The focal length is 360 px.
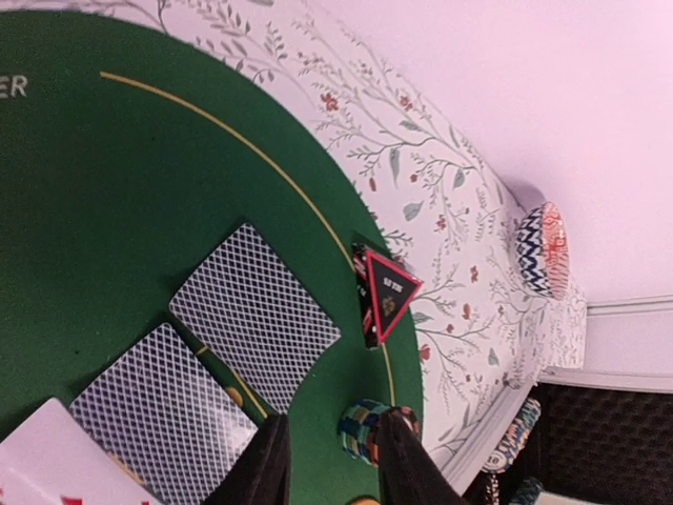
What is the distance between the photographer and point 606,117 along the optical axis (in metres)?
0.262

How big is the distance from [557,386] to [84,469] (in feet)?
1.426

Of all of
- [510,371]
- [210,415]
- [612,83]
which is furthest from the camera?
[510,371]

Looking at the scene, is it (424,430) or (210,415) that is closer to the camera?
(210,415)

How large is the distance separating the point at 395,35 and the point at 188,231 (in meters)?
0.229

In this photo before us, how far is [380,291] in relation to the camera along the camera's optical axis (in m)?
0.225

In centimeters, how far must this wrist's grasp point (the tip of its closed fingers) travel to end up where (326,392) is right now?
11.4

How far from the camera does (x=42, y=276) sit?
11.5 cm

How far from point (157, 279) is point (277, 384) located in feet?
0.273

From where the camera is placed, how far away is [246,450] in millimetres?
72

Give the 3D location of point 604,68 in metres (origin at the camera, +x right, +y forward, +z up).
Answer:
(0.228, 0.216, 0.151)

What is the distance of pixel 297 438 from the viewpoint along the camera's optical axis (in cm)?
18.4

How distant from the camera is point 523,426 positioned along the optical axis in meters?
0.304

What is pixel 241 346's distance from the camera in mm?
171

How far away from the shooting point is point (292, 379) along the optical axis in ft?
0.615

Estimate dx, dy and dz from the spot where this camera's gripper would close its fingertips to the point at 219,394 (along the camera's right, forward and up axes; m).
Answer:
(-0.055, 0.062, -0.018)

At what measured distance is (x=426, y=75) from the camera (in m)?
0.293

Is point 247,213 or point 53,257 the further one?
point 247,213

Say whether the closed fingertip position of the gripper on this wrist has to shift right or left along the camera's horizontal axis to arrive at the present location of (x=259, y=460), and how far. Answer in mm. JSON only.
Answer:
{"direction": "left", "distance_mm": 17}

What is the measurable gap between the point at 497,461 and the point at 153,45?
0.431m

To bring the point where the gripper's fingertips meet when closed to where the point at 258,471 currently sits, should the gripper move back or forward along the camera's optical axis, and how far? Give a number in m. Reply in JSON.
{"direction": "back", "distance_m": 0.030}

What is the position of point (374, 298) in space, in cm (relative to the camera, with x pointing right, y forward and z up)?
(2.6, 22.1, -3.1)

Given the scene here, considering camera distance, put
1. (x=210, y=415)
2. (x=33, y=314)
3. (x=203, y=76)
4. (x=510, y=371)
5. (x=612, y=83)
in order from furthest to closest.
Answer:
(x=510, y=371) > (x=612, y=83) > (x=203, y=76) > (x=210, y=415) > (x=33, y=314)

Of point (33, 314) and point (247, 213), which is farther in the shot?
point (247, 213)

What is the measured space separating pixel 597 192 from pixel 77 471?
21.44 inches

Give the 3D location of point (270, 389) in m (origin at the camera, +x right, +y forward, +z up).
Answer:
(-0.033, 0.178, -0.075)

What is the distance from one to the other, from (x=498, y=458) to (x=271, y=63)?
0.389m
